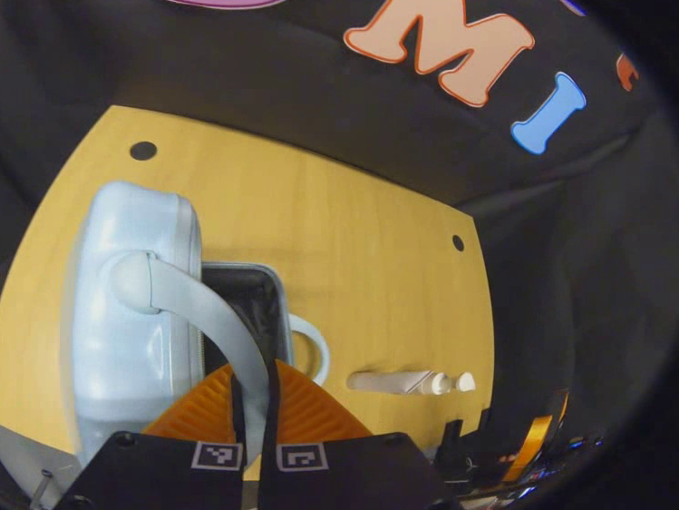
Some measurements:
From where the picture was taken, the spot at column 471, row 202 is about 85.9 cm away.
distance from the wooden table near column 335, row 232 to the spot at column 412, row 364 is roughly 35.9 cm
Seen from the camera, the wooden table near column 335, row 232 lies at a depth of 60.4 cm.
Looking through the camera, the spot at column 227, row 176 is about 52.3 cm away.
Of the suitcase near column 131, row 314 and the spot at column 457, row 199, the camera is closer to the suitcase near column 131, row 314.
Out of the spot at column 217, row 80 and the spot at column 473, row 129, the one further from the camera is the spot at column 473, row 129.
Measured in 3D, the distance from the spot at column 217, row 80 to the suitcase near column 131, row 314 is 51.0 cm.
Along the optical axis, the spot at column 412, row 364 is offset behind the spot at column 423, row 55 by 19.7 cm.
